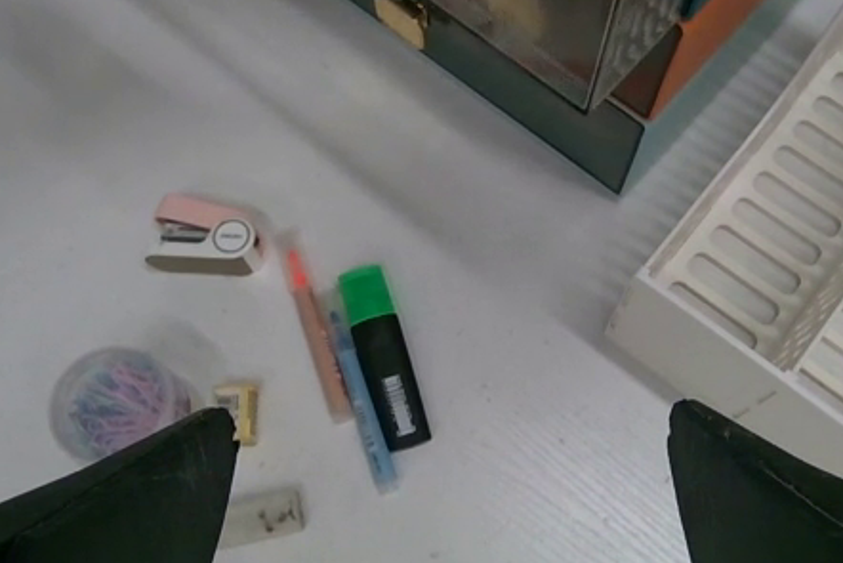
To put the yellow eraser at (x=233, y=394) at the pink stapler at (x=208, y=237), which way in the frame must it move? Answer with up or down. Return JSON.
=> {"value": "up"}
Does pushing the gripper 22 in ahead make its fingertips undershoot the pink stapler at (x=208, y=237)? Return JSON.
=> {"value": false}
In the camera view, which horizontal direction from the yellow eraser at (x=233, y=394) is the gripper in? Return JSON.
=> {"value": "right"}
